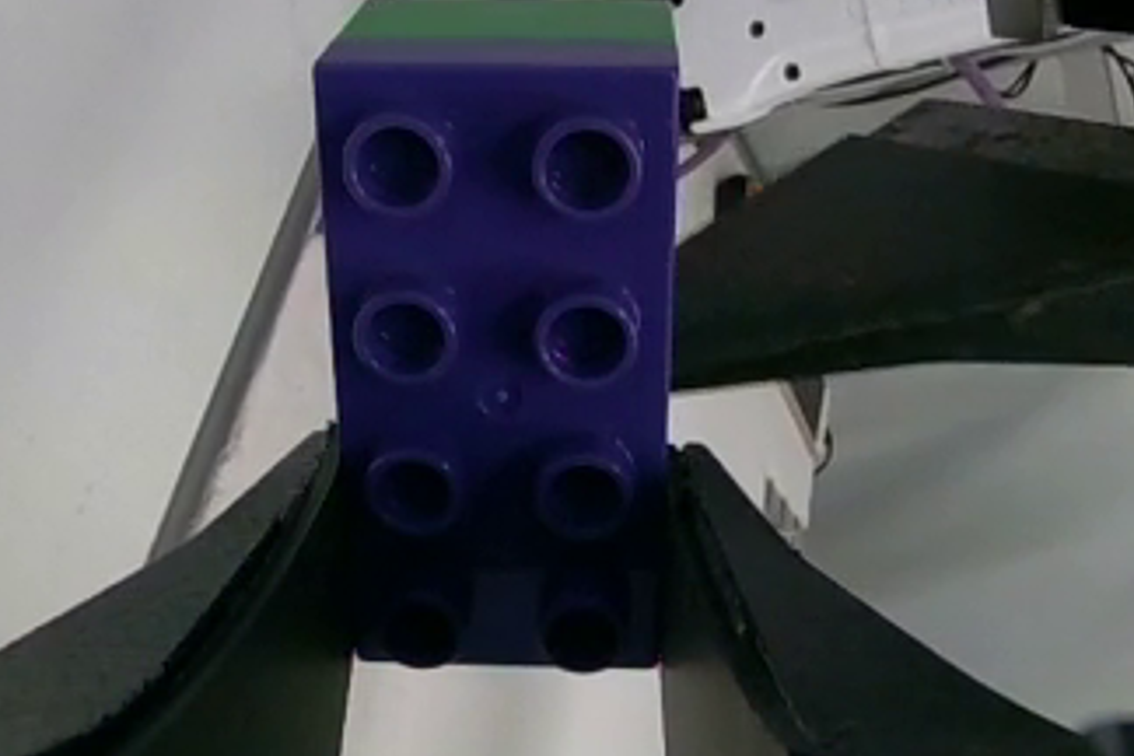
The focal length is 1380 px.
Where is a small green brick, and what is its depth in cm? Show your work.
Location: (393, 19)
Endpoints: (359, 17), (670, 23)
Span in the image = sqrt((670 - 359)^2 + (23 - 17)^2) = 311 px
Actual span: about 2.9 cm
Distance from the camera = focal length * actual span / span in the image = 1380 * 2.9 / 311 = 12.9 cm
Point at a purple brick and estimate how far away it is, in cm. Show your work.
Location: (502, 169)
Endpoints: (334, 348), (666, 348)
Span in the image = 666 - 334 = 332 px
Actual span: about 3.0 cm
Distance from the camera = focal length * actual span / span in the image = 1380 * 3.0 / 332 = 12.5 cm
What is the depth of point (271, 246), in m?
0.544
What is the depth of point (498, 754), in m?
0.648
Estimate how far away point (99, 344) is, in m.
0.454
